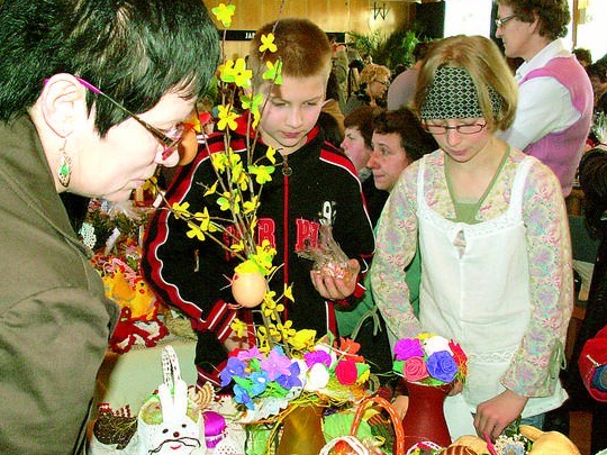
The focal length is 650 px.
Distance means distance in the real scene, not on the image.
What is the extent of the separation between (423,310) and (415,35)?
14291mm

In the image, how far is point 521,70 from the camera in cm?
287

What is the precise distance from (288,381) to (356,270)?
0.67 meters

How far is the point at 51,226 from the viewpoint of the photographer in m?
0.79

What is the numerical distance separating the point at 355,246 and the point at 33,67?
1294 mm

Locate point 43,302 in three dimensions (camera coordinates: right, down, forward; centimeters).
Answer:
(-28, 8, 70)

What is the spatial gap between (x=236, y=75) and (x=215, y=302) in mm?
818

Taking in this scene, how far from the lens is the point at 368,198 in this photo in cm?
279

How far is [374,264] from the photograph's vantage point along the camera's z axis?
1811mm

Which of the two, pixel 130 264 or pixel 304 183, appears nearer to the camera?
pixel 304 183

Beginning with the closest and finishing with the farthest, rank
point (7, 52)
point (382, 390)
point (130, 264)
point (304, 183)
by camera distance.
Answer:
point (7, 52), point (382, 390), point (304, 183), point (130, 264)

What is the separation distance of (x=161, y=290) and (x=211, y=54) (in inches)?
41.2

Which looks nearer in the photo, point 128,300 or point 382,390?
point 382,390

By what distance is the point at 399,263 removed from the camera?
1.78 m

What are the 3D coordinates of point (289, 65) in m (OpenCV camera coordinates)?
(-0.04, -0.44, 1.75)

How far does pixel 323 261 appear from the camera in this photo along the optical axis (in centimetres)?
164

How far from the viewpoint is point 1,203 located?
2.46ft

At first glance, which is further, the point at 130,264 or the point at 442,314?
the point at 130,264

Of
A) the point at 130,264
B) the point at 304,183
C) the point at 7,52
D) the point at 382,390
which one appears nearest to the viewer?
the point at 7,52

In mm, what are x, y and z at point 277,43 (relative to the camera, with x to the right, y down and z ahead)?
(-73, -511, 1790)

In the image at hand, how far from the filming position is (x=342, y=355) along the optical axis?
4.02 ft

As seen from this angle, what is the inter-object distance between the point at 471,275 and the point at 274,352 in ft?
2.31

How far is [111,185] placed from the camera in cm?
93
